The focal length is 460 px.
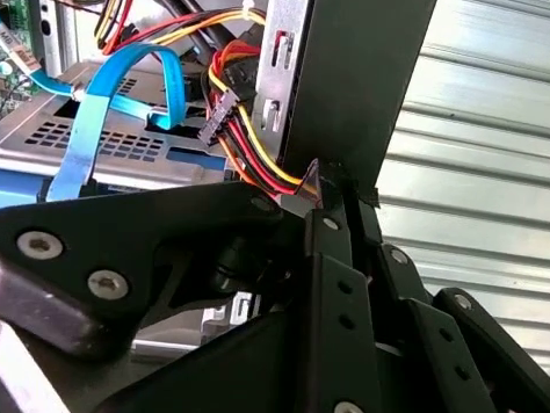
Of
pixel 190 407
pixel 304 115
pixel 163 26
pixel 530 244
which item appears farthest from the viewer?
pixel 530 244

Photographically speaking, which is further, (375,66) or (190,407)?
(375,66)

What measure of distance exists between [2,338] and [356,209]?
102 millimetres

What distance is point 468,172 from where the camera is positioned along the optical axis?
0.367 meters

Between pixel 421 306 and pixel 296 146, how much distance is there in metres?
0.082

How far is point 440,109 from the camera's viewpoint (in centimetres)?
33.8

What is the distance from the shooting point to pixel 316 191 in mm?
139

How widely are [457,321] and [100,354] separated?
8.3 centimetres

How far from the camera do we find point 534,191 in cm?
37.5

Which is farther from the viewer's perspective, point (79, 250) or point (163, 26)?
point (163, 26)

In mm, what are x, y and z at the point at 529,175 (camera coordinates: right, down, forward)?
(210, -26, 367)

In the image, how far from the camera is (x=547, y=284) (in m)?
0.431

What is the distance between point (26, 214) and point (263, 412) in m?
0.049

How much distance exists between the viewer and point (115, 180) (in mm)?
202

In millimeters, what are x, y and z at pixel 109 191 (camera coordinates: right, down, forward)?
(-72, -6, 204)

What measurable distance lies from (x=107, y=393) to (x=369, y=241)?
0.083m

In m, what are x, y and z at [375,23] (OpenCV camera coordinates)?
(0.031, -0.056, 0.142)

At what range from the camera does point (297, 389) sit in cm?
7.0

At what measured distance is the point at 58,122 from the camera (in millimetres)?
236

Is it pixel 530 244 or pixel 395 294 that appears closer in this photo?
pixel 395 294

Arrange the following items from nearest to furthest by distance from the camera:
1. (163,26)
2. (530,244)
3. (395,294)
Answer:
(395,294) → (163,26) → (530,244)

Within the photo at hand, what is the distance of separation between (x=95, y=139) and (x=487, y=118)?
11.78 inches

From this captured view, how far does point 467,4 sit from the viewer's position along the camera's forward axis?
0.975 ft
